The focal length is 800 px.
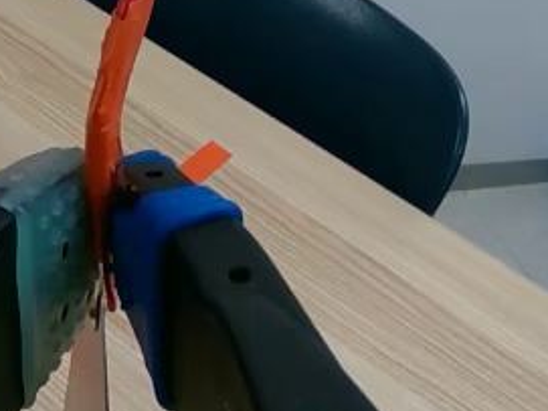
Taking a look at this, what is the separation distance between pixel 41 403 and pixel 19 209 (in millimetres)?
311

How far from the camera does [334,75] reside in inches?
24.45

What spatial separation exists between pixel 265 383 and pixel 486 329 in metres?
0.478

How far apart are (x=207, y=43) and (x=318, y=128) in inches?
4.54

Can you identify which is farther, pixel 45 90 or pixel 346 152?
pixel 346 152

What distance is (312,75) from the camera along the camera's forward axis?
0.626m

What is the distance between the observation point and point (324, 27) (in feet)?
2.047

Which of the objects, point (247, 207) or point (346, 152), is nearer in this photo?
point (247, 207)

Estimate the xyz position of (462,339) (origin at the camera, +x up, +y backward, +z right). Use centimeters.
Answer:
(-8.2, -51.2, 11.5)

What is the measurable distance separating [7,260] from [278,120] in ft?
1.693

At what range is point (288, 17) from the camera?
2.064 ft

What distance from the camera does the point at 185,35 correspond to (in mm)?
645

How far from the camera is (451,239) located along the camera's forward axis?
0.576 metres

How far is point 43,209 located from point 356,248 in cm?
44.3

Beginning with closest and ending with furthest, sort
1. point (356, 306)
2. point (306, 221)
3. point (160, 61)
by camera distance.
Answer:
point (356, 306), point (306, 221), point (160, 61)

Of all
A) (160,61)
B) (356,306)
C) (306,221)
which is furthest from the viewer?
(160,61)

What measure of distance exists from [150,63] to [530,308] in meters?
0.322

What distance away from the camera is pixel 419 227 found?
57.2 cm

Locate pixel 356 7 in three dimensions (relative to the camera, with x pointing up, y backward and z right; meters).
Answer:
(0.156, -0.625, 0.064)

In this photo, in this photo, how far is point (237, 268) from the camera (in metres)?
0.090

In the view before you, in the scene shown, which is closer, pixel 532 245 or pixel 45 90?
pixel 45 90

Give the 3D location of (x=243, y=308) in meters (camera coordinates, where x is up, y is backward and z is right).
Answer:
(-0.010, -0.081, -0.003)

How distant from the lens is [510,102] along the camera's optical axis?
164.2cm
